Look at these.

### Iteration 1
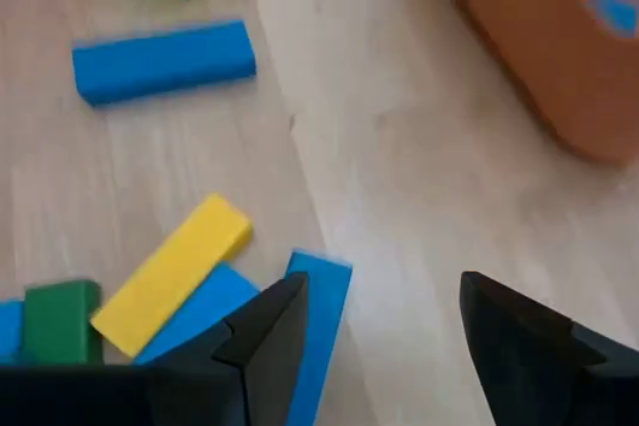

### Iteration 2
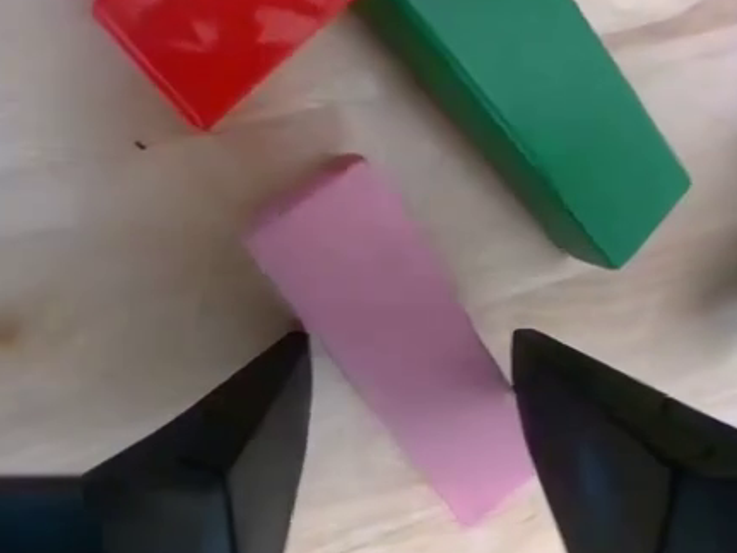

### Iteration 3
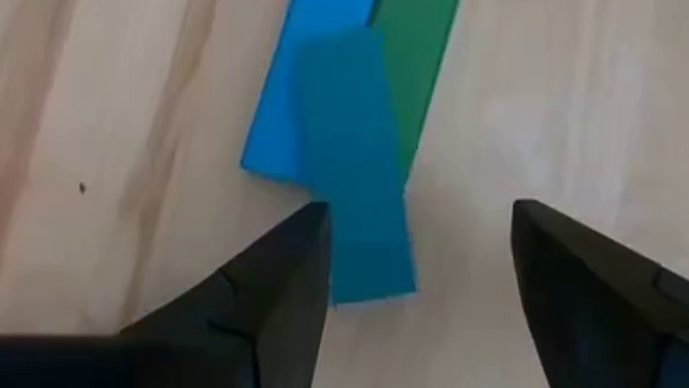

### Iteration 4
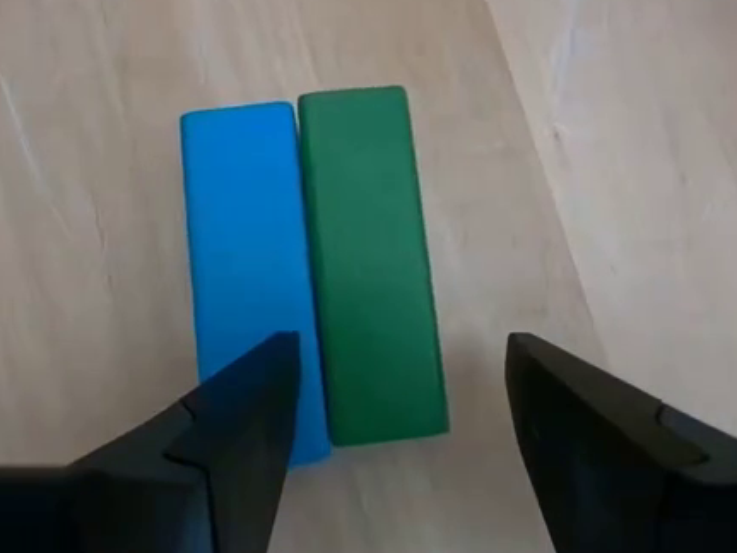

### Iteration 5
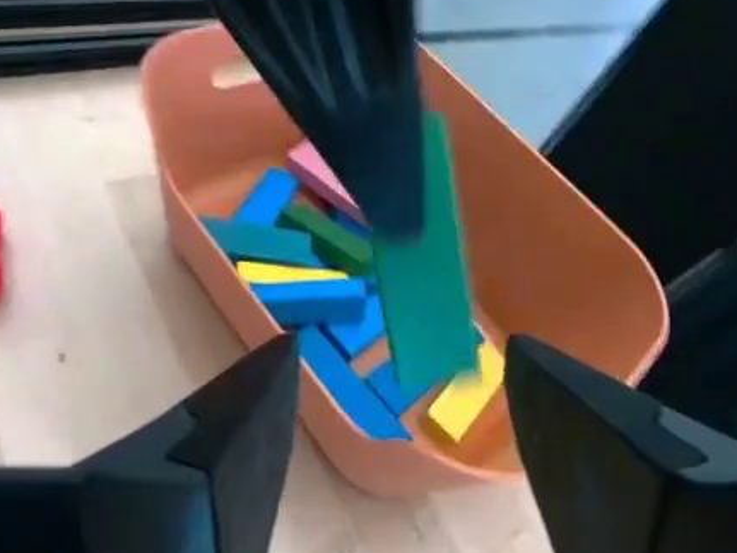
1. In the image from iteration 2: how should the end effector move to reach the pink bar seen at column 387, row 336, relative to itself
Left 0.4cm, up 1.0cm and back 1.1cm
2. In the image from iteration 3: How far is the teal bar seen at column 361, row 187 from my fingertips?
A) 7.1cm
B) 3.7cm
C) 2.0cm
B
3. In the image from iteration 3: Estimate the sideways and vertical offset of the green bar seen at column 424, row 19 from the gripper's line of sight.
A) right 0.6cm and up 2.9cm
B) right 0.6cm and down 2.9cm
A
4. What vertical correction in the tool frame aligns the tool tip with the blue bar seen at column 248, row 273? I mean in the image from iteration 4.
Up 1.6cm
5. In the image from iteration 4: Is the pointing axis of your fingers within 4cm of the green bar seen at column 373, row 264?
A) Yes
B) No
A
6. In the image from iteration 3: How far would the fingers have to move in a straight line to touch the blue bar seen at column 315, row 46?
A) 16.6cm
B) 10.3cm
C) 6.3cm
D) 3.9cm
C
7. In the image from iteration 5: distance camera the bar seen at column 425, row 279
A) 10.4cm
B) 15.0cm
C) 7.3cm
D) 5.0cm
B
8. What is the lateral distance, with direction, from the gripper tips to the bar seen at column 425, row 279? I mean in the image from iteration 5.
Right 0.9cm
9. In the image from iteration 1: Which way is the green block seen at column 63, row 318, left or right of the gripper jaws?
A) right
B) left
B
